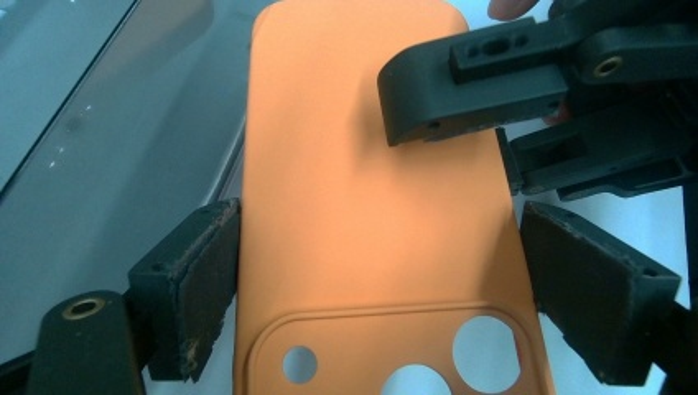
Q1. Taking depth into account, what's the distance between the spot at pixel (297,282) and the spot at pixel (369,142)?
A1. around 0.039 m

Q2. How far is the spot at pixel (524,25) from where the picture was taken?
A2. around 0.069 m

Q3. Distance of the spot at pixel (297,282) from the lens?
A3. around 0.079 m

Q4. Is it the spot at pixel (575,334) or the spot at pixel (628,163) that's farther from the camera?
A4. the spot at pixel (628,163)

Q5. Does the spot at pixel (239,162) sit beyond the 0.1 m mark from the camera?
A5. yes

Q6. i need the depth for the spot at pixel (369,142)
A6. around 0.092 m

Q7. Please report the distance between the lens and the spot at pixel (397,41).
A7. around 0.105 m

